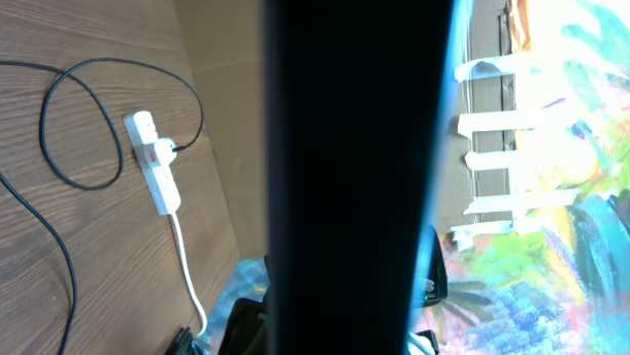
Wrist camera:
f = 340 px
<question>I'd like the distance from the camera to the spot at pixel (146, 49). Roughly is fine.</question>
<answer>29 in</answer>
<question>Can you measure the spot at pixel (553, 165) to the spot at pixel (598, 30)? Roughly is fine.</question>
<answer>14 in</answer>
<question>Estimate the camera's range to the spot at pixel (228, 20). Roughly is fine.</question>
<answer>36 in</answer>
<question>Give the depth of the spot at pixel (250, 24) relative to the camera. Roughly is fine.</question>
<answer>36 in</answer>
